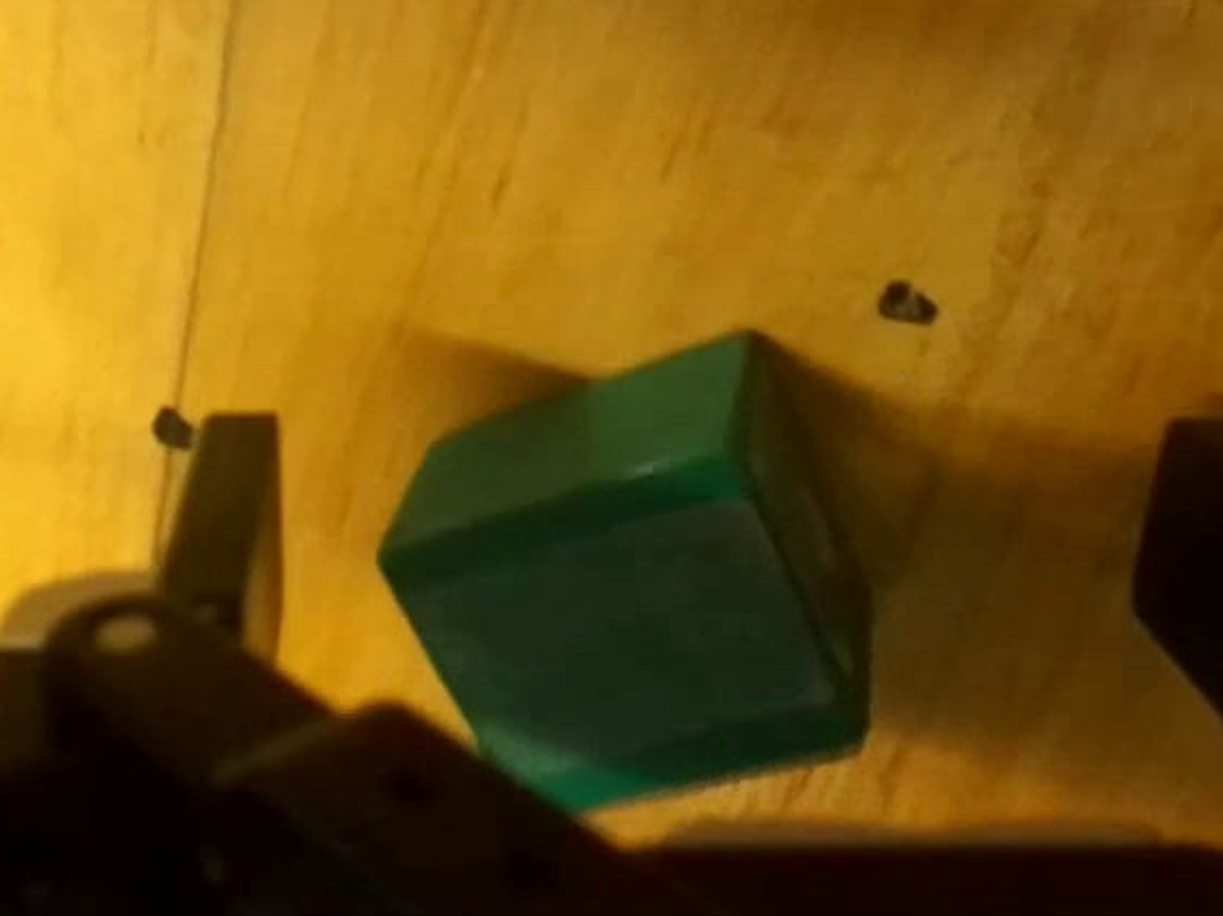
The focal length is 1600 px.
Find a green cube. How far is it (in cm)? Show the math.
Position in the image: (625, 573)
Opposite edges: (435, 663), (834, 527)
Apparent span = √((834 − 435)² + (663 − 527)²) = 422 px
True span ≈ 4.4 cm
Depth = focal length × true span ÷ apparent span = 1600 × 4.4 ÷ 422 = 16.7 cm
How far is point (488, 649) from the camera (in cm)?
16.2
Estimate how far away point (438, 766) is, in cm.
9.2
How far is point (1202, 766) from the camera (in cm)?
18.4
